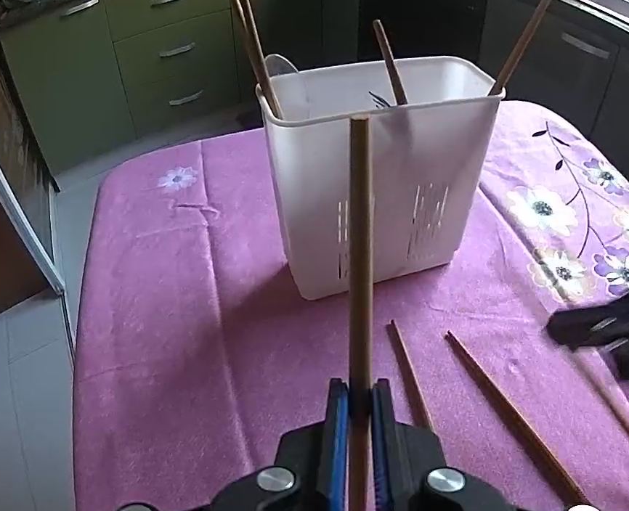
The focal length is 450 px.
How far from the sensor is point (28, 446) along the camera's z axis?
97.5 centimetres

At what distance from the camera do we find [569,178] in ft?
1.470

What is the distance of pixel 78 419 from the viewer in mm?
283

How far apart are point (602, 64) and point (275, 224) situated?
2.826 feet

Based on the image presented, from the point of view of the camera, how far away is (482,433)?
10.40 inches

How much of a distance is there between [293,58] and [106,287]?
5.699 feet

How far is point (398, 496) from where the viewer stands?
0.252 feet

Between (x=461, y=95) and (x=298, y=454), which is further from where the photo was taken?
(x=461, y=95)

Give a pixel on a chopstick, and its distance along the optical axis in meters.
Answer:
[359,259], 0.109 meters

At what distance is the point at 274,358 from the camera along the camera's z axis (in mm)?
315

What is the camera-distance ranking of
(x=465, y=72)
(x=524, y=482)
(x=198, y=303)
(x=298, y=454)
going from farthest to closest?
(x=198, y=303), (x=465, y=72), (x=524, y=482), (x=298, y=454)

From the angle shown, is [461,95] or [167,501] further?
[461,95]

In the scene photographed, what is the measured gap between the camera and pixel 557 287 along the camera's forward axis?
343 mm

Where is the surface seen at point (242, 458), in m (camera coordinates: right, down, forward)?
(-0.048, 0.129, 0.264)

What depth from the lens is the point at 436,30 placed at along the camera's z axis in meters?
1.225

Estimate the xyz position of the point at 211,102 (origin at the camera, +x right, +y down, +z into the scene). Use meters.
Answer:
(-0.453, -0.664, 1.834)

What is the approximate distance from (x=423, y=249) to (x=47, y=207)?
1660 millimetres

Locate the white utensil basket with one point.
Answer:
(383, 201)

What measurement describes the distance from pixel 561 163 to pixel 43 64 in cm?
168.5
